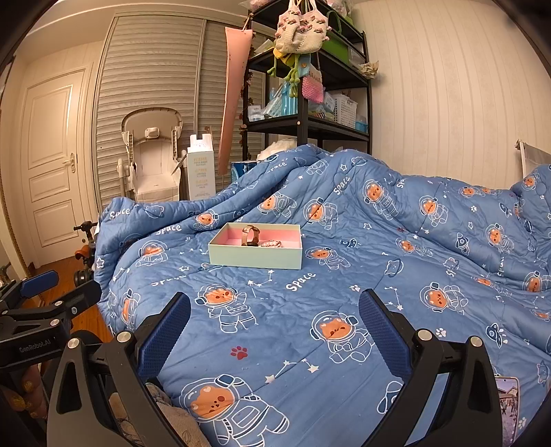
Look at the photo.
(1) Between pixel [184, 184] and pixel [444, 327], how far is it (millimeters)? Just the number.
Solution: 1625
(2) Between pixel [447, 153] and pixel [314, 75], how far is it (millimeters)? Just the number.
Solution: 956
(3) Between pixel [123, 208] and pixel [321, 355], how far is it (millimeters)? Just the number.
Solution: 566
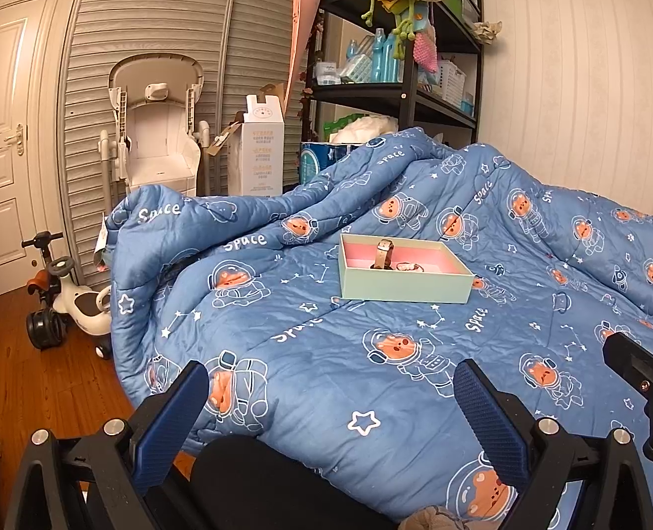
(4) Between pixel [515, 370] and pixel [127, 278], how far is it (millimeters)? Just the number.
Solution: 510
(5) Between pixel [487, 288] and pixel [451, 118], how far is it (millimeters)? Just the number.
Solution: 1007
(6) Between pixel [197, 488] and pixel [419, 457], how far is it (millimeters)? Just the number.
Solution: 186
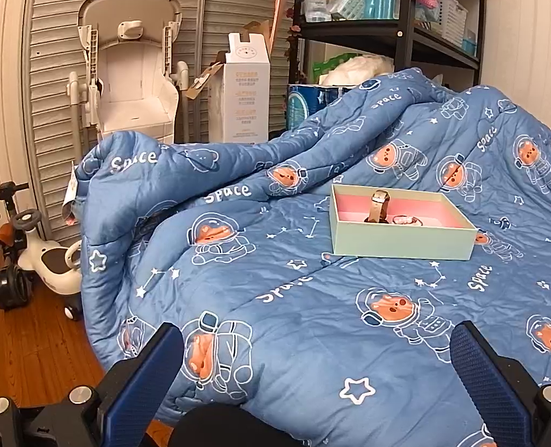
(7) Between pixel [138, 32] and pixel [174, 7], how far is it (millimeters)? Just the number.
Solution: 222
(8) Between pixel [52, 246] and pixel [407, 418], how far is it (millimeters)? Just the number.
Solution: 1492
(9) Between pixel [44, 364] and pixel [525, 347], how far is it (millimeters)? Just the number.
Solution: 1242
